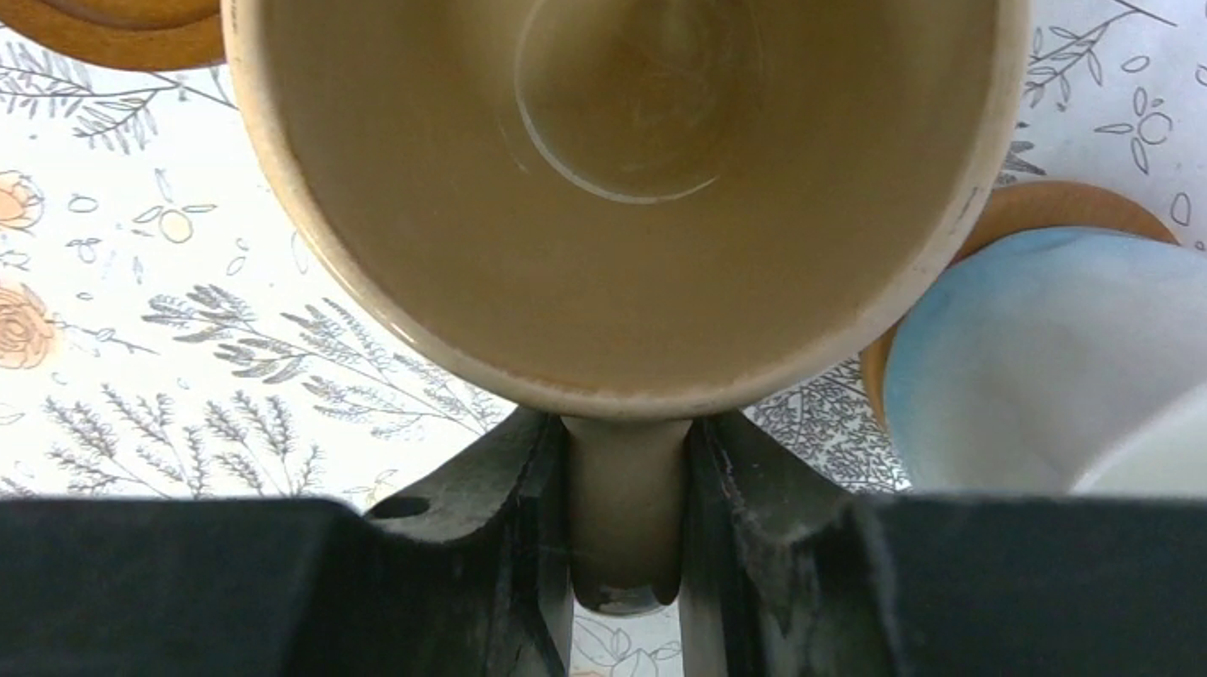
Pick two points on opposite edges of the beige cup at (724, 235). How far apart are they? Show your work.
Physical size ≈ 7.5 cm
Endpoints: (305, 235), (964, 235)
Size in the image = 964 − 305 = 659 px
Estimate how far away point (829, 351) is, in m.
0.086
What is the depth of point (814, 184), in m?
0.118
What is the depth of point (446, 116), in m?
0.123
